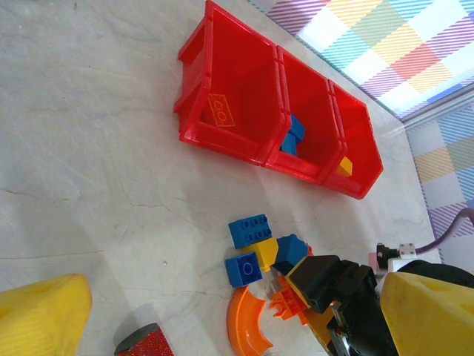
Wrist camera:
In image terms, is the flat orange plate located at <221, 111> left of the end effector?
yes
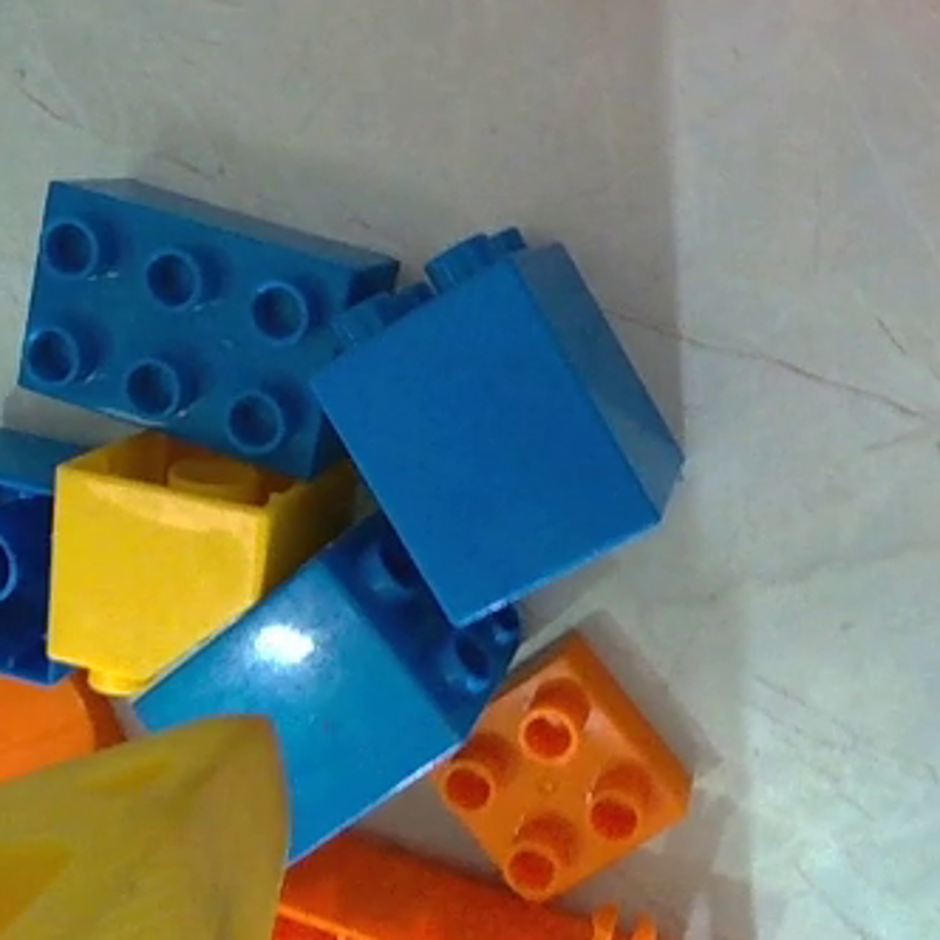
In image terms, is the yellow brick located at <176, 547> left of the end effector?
yes
